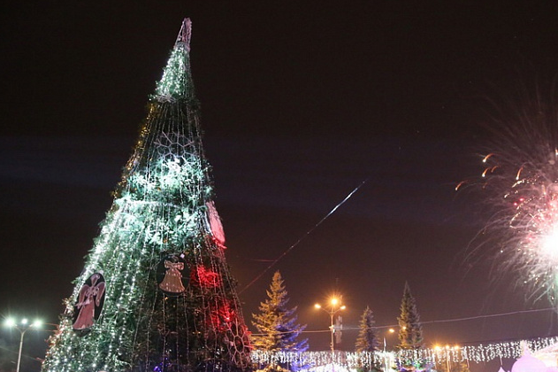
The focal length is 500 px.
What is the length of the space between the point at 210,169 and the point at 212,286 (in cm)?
382

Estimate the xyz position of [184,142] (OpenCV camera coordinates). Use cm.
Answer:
(-304, -140, 1640)

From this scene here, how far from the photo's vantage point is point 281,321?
113ft

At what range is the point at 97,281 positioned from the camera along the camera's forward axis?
48.6 feet

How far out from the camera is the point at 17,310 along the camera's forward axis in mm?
37083

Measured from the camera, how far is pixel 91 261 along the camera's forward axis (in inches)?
613

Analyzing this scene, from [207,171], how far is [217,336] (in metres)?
5.24

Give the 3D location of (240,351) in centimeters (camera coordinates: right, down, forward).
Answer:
(-122, 525, 1578)

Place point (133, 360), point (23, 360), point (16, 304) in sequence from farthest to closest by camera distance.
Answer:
point (23, 360) → point (16, 304) → point (133, 360)

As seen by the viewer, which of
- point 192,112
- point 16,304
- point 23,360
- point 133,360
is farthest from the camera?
point 23,360

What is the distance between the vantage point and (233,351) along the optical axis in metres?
15.4

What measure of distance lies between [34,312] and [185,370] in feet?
92.3

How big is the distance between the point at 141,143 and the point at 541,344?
139ft

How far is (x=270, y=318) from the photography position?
34584 mm

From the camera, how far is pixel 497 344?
40656mm

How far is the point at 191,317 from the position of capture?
1494 centimetres

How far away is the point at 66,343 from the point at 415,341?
3667 cm

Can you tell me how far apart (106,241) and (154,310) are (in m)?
2.73

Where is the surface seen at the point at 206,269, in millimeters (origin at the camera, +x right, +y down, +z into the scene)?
(-2257, 2636, 15721)

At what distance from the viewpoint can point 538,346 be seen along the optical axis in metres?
43.5

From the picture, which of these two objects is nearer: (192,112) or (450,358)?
(192,112)

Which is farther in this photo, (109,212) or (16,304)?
(16,304)

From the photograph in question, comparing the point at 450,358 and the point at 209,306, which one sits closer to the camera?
the point at 209,306
